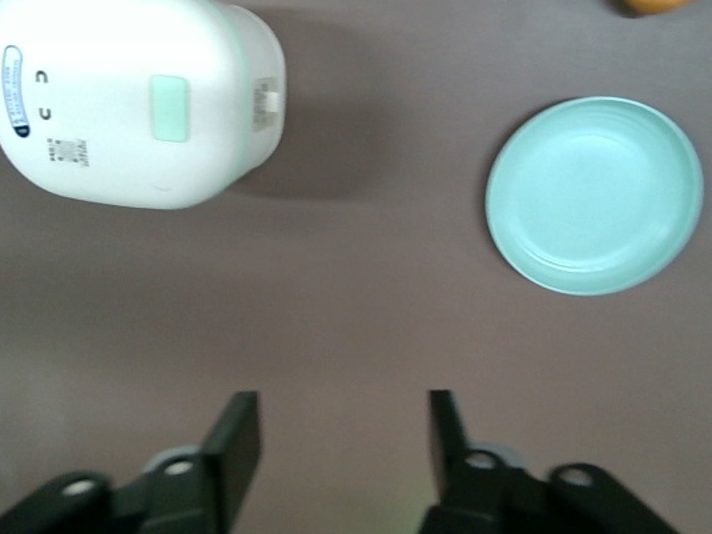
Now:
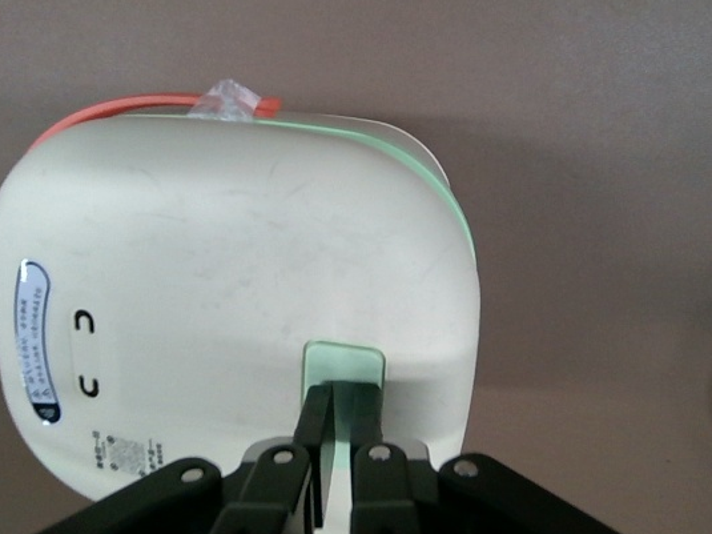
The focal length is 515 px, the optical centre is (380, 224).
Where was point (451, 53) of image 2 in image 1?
out of view
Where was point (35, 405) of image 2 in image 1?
[15, 128]
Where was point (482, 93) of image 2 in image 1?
out of view
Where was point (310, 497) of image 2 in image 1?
on the gripper
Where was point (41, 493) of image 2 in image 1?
[30, 283]
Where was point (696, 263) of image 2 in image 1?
[452, 108]
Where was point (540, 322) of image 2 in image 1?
[354, 151]
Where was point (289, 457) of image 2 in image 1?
on the gripper
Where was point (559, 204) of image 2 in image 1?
[360, 66]
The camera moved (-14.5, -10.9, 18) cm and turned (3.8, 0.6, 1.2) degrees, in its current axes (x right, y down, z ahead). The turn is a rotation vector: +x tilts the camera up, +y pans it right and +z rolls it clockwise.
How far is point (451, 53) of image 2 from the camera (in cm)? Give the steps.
Match in image 1: out of view, so can't triangulate
Depth ≈ 32.2 cm
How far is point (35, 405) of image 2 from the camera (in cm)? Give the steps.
Match in image 1: (15, 128)
Lens distortion: small
With the camera's turn undone = (15, 128) rotated by (-3.8, -0.6, -1.2) degrees = (9, 170)
Parallax in y = 170 − 405 = -235 px
Pixels from centre = 170 − 224 = -54 px
Depth = (focal length × move down − pixels from centre × move ahead) ÷ parallax = (515 × (-10.9) − (-54) × 18) ÷ (-235) = (-5613.5 − (-972)) ÷ (-235) = -4641.5 ÷ (-235) = 19.8 cm
